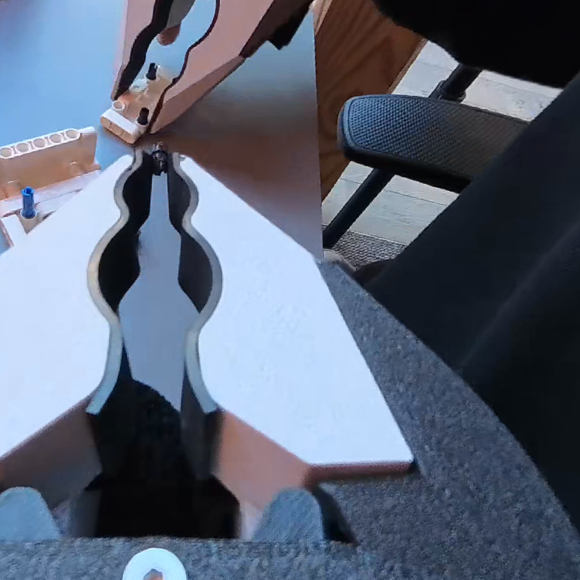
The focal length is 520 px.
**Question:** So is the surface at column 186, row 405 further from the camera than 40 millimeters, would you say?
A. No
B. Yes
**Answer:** B

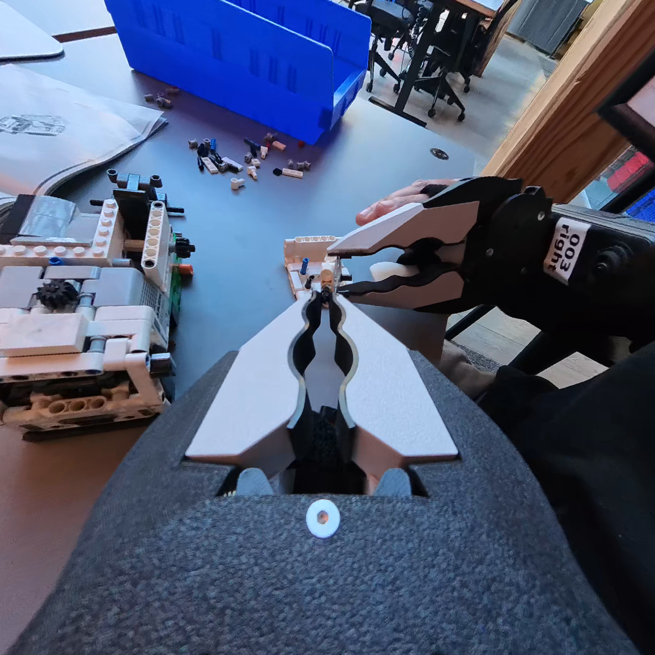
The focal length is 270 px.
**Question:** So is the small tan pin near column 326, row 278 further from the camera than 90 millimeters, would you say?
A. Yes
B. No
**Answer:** A

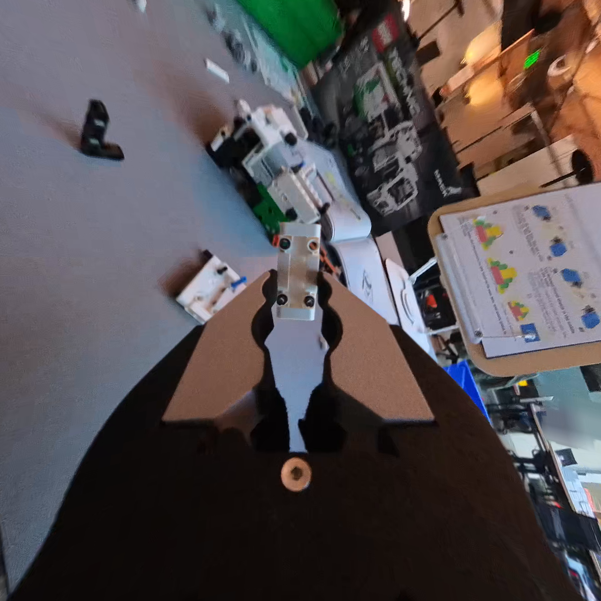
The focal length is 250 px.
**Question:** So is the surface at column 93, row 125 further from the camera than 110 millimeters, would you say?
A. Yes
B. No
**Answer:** A

